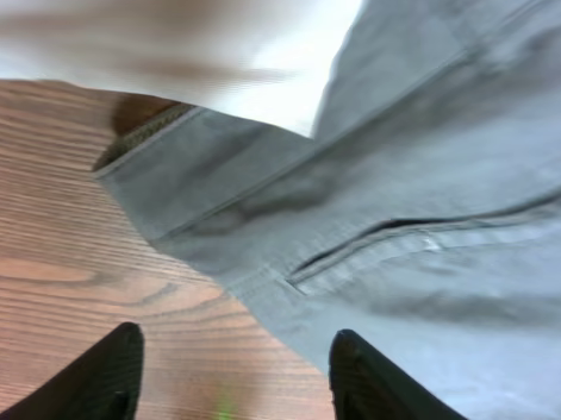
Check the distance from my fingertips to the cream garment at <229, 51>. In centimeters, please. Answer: 7.4
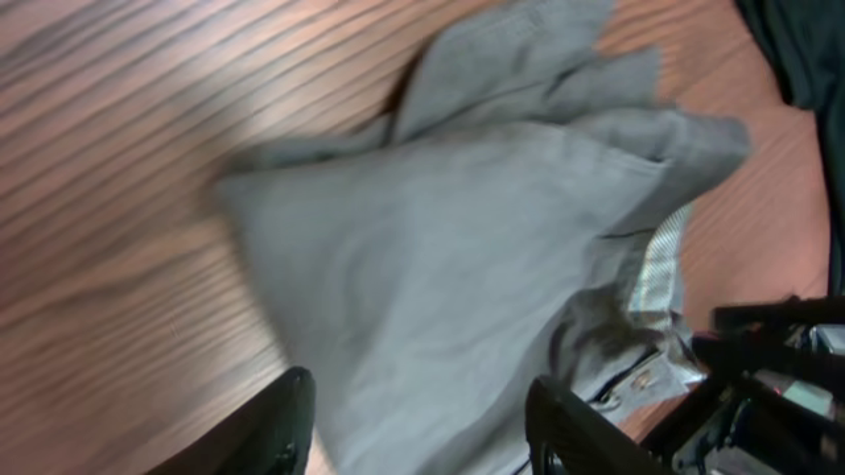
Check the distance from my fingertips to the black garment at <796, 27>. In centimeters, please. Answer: 43.2
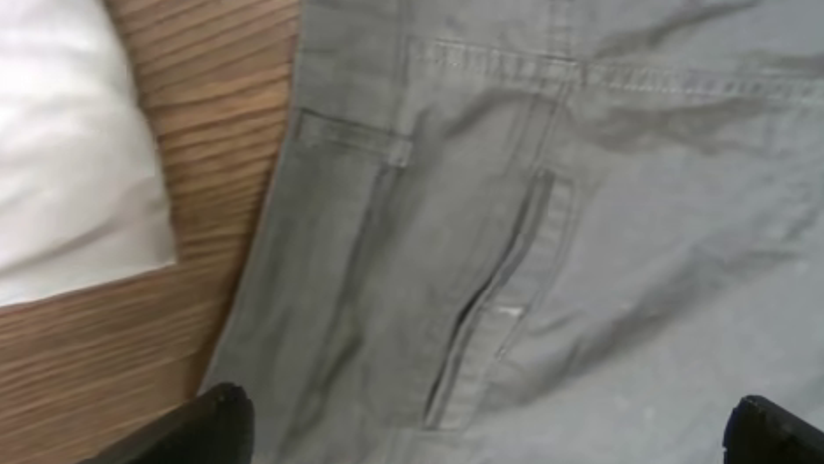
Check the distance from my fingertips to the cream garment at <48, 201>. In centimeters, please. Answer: 16.2
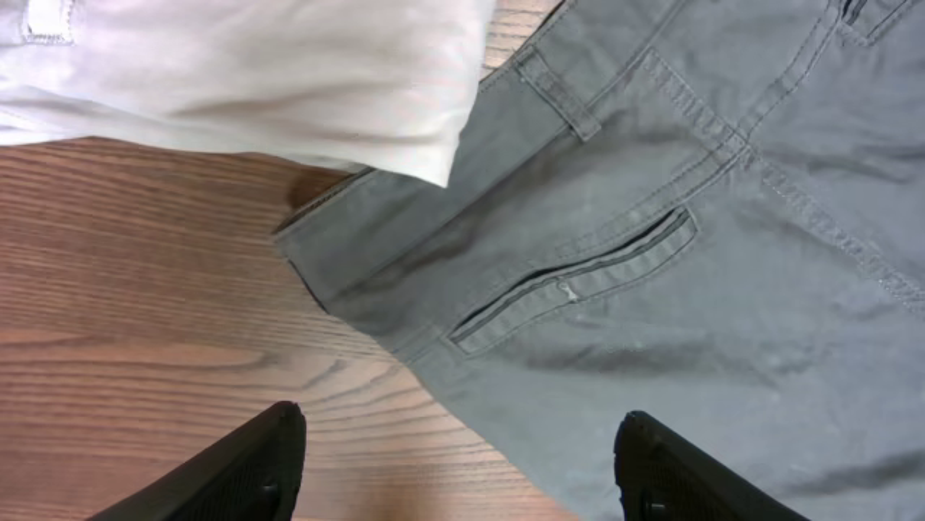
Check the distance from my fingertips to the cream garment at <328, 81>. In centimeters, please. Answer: 13.2
